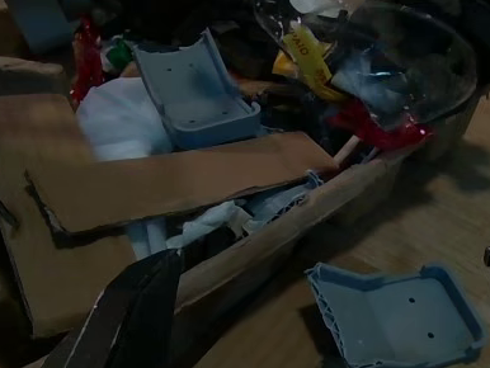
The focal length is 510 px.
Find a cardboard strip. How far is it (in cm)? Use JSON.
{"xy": [108, 194], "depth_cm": 18.3}
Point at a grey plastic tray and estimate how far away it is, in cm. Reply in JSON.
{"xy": [396, 325], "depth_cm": 22.7}
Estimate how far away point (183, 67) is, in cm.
26.1
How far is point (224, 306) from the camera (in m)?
0.220
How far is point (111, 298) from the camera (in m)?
0.084
